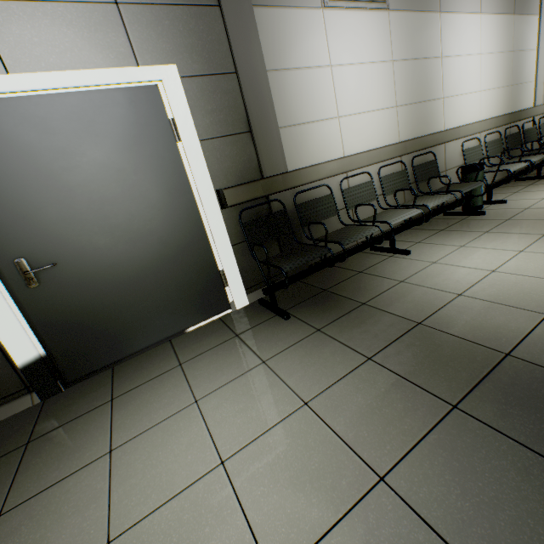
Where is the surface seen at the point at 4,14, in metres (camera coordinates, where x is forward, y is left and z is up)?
(1.71, 1.68, 1.62)

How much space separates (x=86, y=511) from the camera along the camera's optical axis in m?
1.23

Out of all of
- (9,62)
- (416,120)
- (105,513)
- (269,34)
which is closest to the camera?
(105,513)

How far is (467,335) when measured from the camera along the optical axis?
167cm

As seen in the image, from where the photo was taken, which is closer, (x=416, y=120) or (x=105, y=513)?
(x=105, y=513)

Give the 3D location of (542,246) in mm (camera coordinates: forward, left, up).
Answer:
(2490, -2479, 237)

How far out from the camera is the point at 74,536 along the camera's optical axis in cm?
114

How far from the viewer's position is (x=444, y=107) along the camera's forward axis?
393 cm

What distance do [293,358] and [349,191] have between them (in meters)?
2.20

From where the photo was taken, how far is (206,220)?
254 cm

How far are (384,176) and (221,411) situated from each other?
328cm

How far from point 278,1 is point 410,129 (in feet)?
7.30

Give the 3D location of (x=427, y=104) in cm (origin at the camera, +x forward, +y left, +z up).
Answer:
(374, -215, 230)

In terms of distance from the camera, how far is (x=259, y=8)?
2.45m

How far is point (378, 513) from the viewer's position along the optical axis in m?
0.96

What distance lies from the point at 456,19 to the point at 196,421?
18.5ft

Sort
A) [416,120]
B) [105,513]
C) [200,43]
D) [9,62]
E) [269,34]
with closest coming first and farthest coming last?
1. [105,513]
2. [9,62]
3. [200,43]
4. [269,34]
5. [416,120]

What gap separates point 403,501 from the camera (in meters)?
0.98

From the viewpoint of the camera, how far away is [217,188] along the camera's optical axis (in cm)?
254

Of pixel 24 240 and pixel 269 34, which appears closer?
pixel 24 240

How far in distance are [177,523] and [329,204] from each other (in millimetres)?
2878

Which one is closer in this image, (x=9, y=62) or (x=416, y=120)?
(x=9, y=62)

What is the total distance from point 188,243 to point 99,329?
3.34 feet
